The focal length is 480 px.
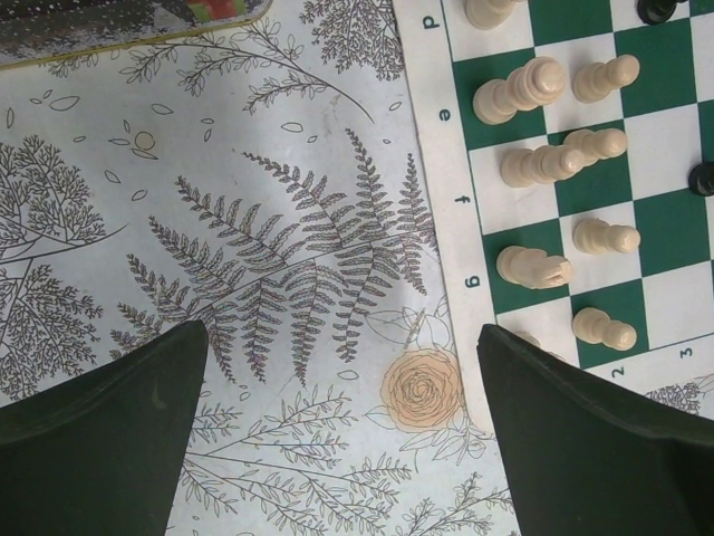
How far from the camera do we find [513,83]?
0.171 metres

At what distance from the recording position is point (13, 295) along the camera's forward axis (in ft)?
0.620

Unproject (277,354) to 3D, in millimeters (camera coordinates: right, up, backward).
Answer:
(-35, -38, -208)

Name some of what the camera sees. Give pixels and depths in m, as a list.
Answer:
- fern-printed cloth [300,279]: 0.205 m

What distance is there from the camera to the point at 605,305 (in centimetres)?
22.6

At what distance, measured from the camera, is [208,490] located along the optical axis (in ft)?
0.696

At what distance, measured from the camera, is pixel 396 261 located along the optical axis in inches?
8.26

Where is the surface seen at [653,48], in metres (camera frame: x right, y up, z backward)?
(0.131, 0.097, -0.212)

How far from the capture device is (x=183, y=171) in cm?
19.2

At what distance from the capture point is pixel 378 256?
20.8cm

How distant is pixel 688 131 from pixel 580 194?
0.059m

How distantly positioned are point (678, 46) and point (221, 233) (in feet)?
0.710

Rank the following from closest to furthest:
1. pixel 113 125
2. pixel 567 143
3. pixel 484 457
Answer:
pixel 113 125 → pixel 567 143 → pixel 484 457

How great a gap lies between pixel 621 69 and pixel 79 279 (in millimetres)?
229

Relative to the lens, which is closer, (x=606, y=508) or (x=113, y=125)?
(x=606, y=508)

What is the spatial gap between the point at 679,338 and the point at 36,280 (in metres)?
0.292

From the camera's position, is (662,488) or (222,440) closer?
(662,488)

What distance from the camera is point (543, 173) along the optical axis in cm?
18.5
